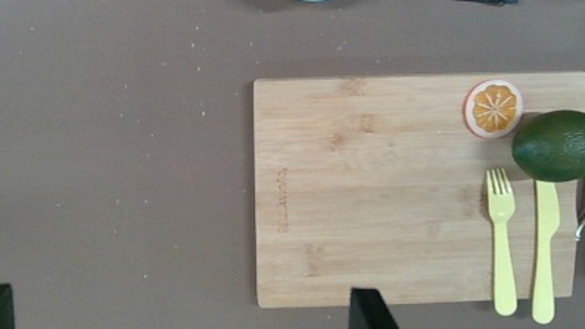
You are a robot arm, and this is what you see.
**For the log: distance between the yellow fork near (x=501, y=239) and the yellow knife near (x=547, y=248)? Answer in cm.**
4.9 centimeters

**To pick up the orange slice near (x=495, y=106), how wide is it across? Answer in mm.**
57 millimeters

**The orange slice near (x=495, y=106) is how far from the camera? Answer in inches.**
21.6 inches

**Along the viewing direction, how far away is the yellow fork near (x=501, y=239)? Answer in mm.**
571 millimeters

